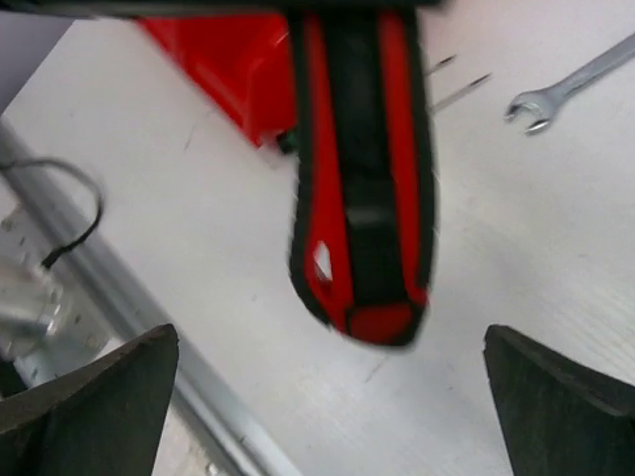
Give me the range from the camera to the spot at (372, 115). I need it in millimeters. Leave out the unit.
120
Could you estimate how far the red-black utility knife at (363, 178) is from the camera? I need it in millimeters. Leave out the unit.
128
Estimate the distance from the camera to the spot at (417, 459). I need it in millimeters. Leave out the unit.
305
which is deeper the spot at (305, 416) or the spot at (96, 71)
spot at (96, 71)
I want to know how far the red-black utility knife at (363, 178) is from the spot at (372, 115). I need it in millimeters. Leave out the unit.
16
